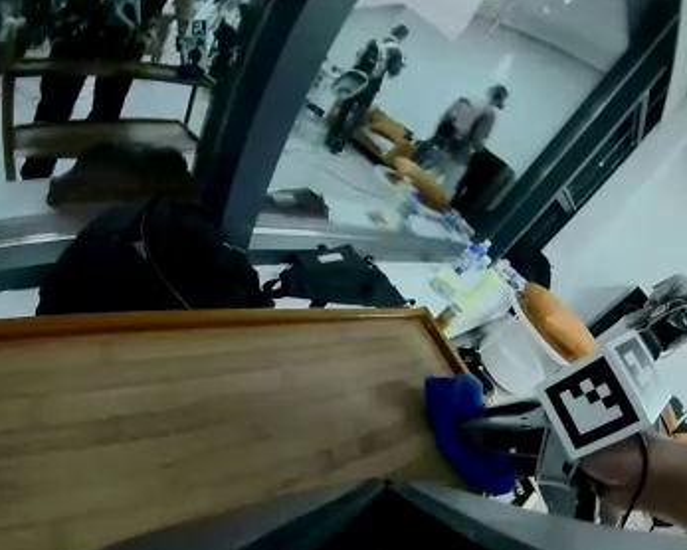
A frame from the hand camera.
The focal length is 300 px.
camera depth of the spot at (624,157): 1774 mm.
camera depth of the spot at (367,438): 243 mm.
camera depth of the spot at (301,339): 292 mm.
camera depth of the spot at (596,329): 2229 mm.
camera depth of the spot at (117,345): 203 mm.
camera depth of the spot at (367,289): 867 mm.
